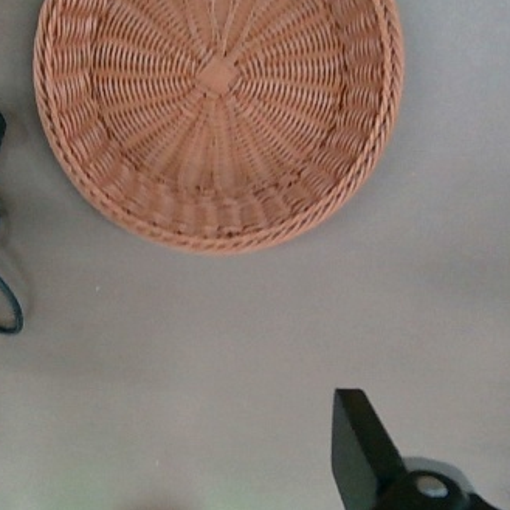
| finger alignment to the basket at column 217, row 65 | Right 1.0 inches; up 4.4 inches |
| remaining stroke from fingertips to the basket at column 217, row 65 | 14.6 inches |
